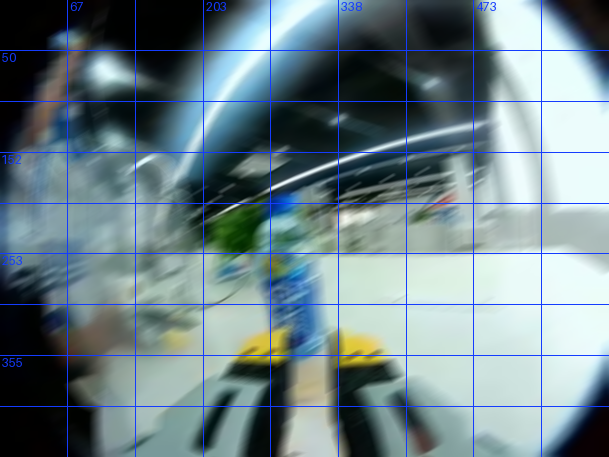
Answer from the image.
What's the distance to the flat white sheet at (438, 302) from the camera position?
35 centimeters.
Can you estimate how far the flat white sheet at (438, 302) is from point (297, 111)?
319 centimeters.
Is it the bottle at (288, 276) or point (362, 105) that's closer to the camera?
The bottle at (288, 276).
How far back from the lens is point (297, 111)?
273 centimeters.
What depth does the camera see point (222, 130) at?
285 centimeters.
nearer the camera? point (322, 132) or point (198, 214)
Point (322, 132).
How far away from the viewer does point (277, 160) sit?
402 centimeters.
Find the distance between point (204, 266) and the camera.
132 centimeters.
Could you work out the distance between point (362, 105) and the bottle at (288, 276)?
325 centimeters.
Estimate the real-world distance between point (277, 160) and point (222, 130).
142 centimeters.
